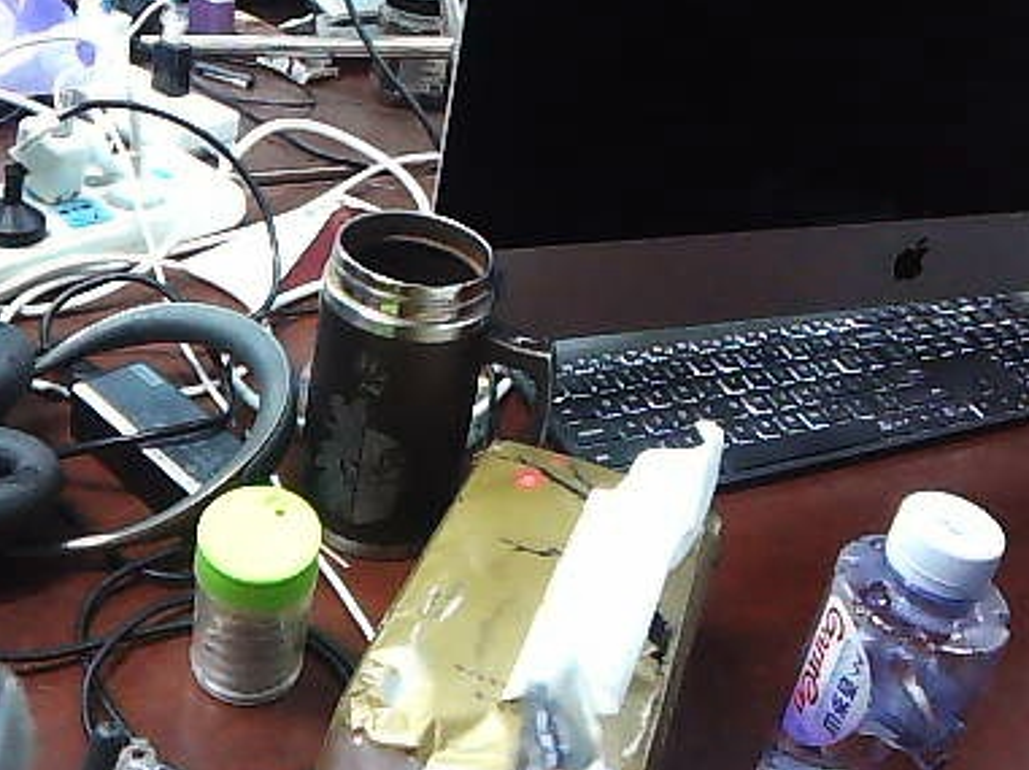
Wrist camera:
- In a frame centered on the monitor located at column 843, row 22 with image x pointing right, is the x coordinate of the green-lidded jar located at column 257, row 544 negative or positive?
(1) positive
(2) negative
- 2
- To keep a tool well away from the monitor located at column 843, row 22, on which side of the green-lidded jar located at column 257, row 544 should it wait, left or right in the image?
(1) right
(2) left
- 2
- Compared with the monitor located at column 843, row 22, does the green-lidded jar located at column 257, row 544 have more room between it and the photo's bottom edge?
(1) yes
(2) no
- 2
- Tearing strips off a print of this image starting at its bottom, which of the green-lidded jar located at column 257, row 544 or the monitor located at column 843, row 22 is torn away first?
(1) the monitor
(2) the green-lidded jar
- 2
